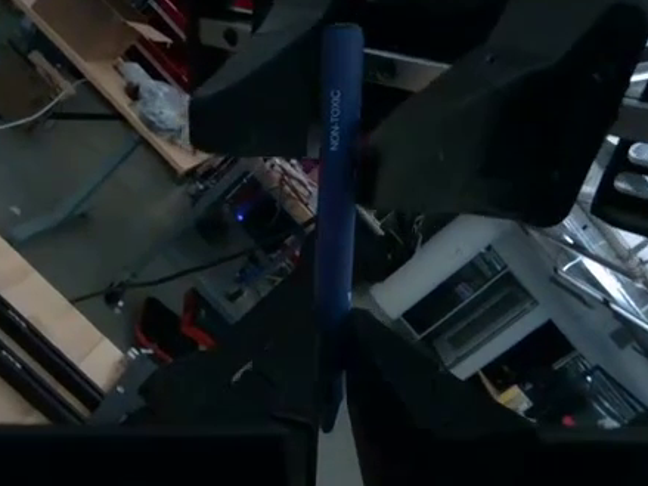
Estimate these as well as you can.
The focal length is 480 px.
**Question:** How far away from the viewer does the spot at (157, 234) sit?
**Answer:** Approx. 3.30 metres.

**Question:** Is it the case that the spot at (96, 411) is closer to the camera than the spot at (294, 104)? Yes or no?
**Answer:** No.

**Question:** Along the viewing direction, how far away is the spot at (447, 414)?
**Answer:** Approx. 0.06 metres.

**Question:** How much extra depth does the spot at (533, 285) have over the spot at (170, 204)?
**Answer:** Approx. 1.58 metres.

